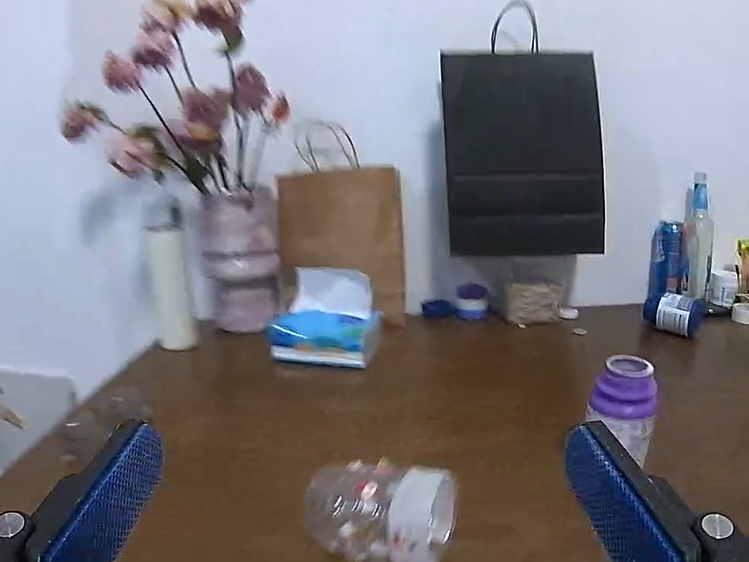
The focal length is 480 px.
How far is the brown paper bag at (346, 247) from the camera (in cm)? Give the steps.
Actual size ≈ 21.4 cm
Endpoints: (280, 251), (404, 244)
Size in the image = √((404 - 280)² + (251 - 244)²) = 124 px
Distance = focal length · actual size / size in the image = 480 · 21.4 / 124 = 82.8 cm
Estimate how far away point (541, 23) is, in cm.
74.4
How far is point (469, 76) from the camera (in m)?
0.676
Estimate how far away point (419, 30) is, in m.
0.765
